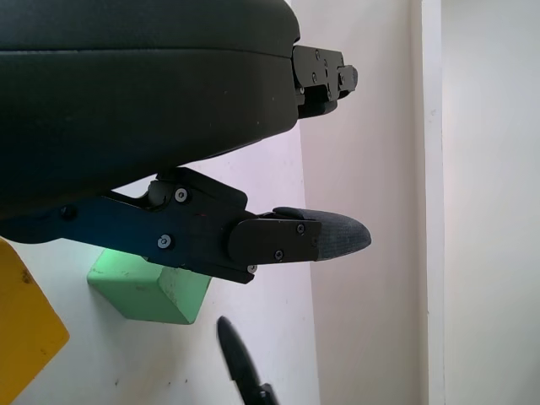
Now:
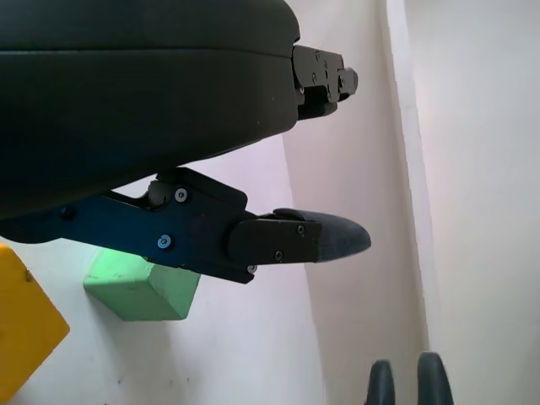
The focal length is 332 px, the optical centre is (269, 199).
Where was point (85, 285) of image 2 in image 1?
[89, 279]
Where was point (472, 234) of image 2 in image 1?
[484, 248]
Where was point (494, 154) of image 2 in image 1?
[516, 169]
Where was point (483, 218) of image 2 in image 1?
[498, 233]
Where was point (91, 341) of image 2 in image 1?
[91, 339]
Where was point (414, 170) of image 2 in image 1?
[433, 178]
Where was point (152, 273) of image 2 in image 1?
[162, 275]
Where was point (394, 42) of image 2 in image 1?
[425, 43]
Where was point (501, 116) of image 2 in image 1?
[528, 130]
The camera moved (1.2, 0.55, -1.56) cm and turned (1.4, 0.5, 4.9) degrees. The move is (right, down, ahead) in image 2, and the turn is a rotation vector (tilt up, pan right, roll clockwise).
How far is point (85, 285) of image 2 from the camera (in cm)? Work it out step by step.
Same point in image 1: (89, 279)
Lens distortion: small
Corrected for the turn = (89, 279) rotated by (-1.4, -0.5, -4.9) degrees = (92, 303)
Parallax in y = 303 - 285 = 18 px
Pixels from centre = 303 - 199 = 104 px
Depth = (focal length × move down - pixels from centre × move ahead) / parallax = (332 × 0.55 - 104 × (-1.56)) / 18 = (182.6 - (-162.24)) / 18 = 344.84 / 18 = 19.2 cm
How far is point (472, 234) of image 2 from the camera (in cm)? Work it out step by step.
Same point in image 1: (484, 248)
Lens distortion: small
Corrected for the turn = (484, 248) rotated by (-1.4, -0.5, -4.9) degrees = (484, 238)
Parallax in x = 484 - 472 = 12 px
Pixels from centre = 484 - 269 = 215 px
Depth = (focal length × move right - pixels from centre × move ahead) / parallax = (332 × 1.2 - 215 × (-1.56)) / 12 = (398.4 - (-335.4)) / 12 = 733.8 / 12 = 61.1 cm
